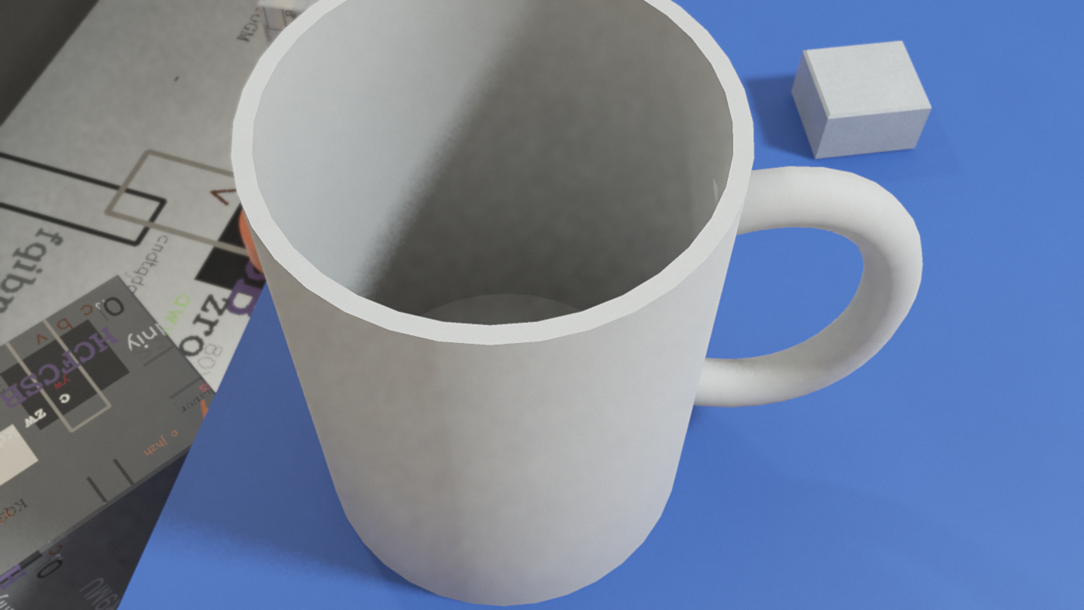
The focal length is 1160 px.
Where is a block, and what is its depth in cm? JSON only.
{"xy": [859, 99], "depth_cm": 29.2}
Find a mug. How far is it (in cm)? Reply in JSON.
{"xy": [519, 224], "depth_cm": 25.2}
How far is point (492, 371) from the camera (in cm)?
15.7
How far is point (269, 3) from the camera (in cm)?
59.1
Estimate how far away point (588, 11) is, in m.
0.196
